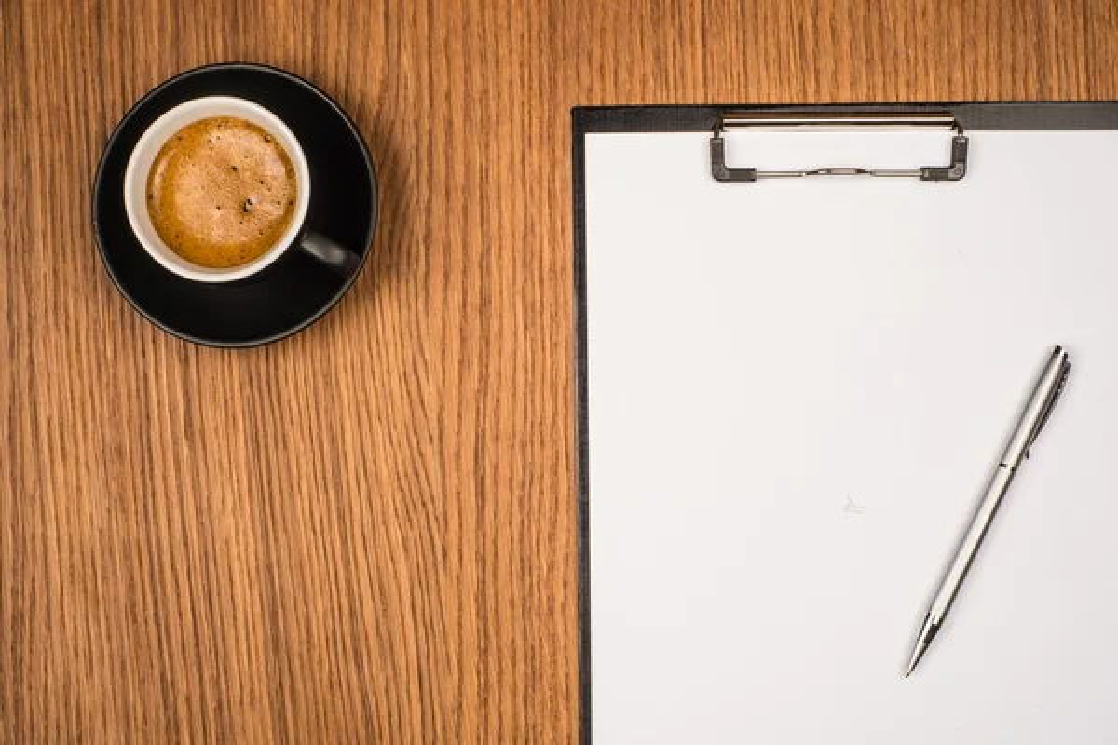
Can I get the width of the black saucer, in mm? No need to be exact.

about 111 millimeters

will need to grip the pen clip seen at x=1049, y=406, how wide is it
Answer in mm. No need to be exact.

about 3 millimeters

Find the real distance, not the image one, between the pen barrel seen at x=971, y=542 and the silver pen seen at x=994, y=496. Answer in mm. No need to be exact.

about 20 millimeters

From where this photo was taken, how far away is the pen barrel, in mm? No need to be exact.

about 493 millimeters

Determine whether the coffee cup seen at x=274, y=244 is narrower than 30 millimeters. Reply YES or NO.

NO

Before I do anything, I need to know how wide the pen barrel is. Answer in mm. No need to be exact.

about 7 millimeters

Check the length of the metal clip seen at x=839, y=123. Answer in mm. No need to be exact.

about 102 millimeters

